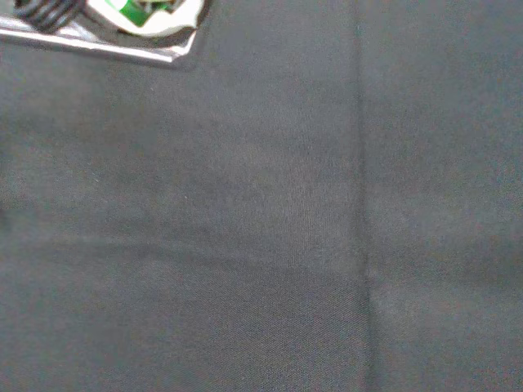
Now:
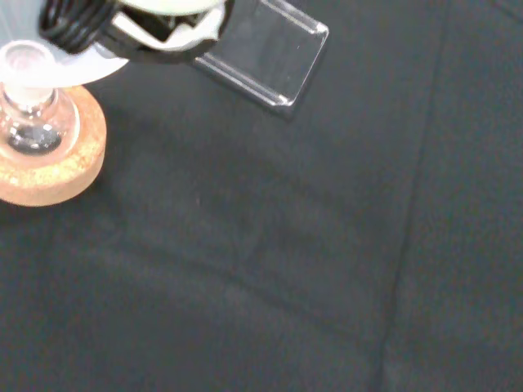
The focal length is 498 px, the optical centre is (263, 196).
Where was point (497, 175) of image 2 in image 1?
[461, 50]
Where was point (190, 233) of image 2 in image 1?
[92, 215]
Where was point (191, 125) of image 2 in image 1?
[76, 108]
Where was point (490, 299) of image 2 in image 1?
[495, 181]
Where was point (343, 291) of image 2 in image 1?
[297, 225]
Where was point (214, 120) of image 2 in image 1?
[102, 96]
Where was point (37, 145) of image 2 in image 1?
out of view
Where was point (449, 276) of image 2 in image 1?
[430, 171]
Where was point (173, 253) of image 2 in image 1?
[74, 242]
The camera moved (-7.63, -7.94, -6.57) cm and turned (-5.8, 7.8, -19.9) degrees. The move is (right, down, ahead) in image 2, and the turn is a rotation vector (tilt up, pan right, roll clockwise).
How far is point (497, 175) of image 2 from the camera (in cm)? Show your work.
Match in image 1: (461, 50)
Lens distortion: small
With the camera's turn undone = (461, 50) rotated by (5.8, -7.8, 19.9) degrees = (436, 67)
Parallax in y = 67 − 175 = -108 px
Pixels from centre = 67 − 196 = -129 px
Depth = (focal length × move down − pixels from centre × move ahead) / parallax = (498 × (-7.94) − (-129) × (-6.57)) / (-108) = (-3954.12 − 847.53) / (-108) = -4801.65 / (-108) = 44.5 cm
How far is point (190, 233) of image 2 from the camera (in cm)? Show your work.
Match in image 1: (92, 215)
Lens distortion: small
With the camera's turn undone = (92, 215) rotated by (5.8, -7.8, 19.9) degrees = (25, 90)
Parallax in x = 25 − 190 = -165 px
Pixels from centre = 25 − 263 = -238 px
Depth = (focal length × move right − pixels from centre × move ahead) / parallax = (498 × (-7.63) − (-238) × (-6.57)) / (-165) = (-3799.74 − 1563.66) / (-165) = -5363.4 / (-165) = 32.5 cm
